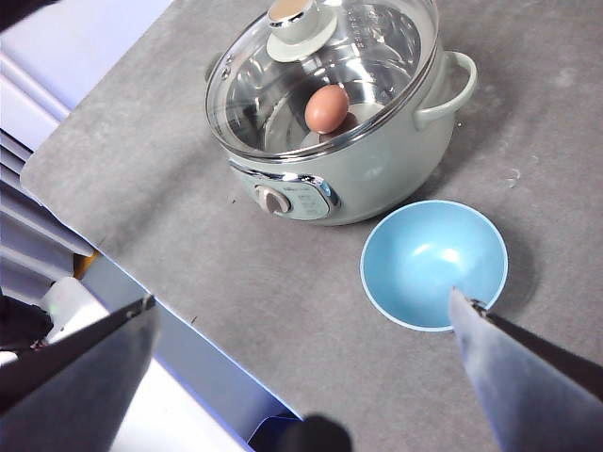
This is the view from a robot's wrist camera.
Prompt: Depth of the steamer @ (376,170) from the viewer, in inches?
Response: Roughly 14.9 inches from the viewpoint.

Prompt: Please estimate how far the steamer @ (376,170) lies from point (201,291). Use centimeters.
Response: Roughly 25.6 centimeters in a straight line.

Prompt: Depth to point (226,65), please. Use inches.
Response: Maybe 18.2 inches.

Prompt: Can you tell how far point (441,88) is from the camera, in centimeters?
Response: About 36.9 centimeters from the camera.

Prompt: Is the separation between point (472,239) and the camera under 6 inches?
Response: no

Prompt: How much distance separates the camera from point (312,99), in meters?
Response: 0.466 meters from the camera.

